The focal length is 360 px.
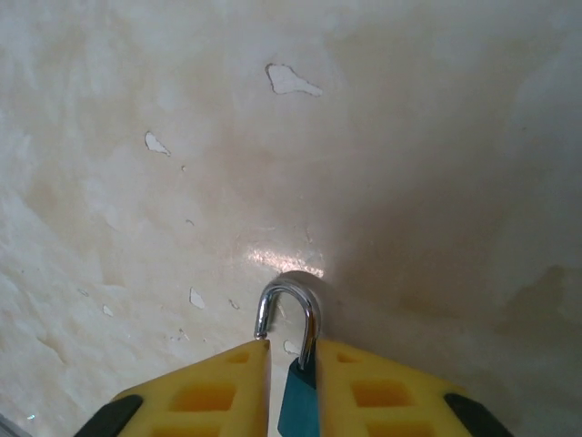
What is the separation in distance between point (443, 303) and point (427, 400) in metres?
0.027

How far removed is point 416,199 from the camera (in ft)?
0.265

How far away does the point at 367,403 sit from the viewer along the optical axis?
72mm

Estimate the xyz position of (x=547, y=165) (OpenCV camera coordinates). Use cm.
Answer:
(4.9, -1.1, 6.8)

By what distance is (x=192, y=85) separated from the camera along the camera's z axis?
10.3 cm

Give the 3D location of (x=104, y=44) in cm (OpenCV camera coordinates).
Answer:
(-6.2, -5.9, 11.6)

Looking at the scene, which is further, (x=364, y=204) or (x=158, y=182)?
(x=158, y=182)

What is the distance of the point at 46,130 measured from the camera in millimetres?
142

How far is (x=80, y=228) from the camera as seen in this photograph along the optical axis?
0.481 ft

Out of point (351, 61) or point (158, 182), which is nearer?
point (351, 61)

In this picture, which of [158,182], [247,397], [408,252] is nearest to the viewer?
[247,397]

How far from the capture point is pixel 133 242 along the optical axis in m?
0.132

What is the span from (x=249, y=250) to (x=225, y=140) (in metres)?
0.033

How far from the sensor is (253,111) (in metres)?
0.096

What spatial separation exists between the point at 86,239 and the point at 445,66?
5.62 inches

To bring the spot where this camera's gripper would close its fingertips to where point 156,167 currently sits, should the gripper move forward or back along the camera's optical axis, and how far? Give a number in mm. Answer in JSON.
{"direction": "forward", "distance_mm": 24}

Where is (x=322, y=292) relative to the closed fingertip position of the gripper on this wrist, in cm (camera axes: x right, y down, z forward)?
(0.8, -1.6, 0.5)

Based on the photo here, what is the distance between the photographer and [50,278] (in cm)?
16.8

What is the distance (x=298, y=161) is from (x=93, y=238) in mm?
99

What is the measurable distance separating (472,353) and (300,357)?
0.044 metres

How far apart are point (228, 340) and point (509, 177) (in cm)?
9.5

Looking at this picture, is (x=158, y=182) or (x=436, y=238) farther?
(x=158, y=182)

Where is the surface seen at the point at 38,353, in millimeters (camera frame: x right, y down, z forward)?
(-138, 72, 193)

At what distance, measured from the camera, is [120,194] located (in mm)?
129

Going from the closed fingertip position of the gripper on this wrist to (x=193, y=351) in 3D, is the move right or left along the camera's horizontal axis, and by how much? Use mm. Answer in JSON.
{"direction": "left", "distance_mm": 36}

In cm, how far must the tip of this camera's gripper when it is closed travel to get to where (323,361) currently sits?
1.7

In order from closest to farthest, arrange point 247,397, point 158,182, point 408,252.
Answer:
point 247,397 < point 408,252 < point 158,182
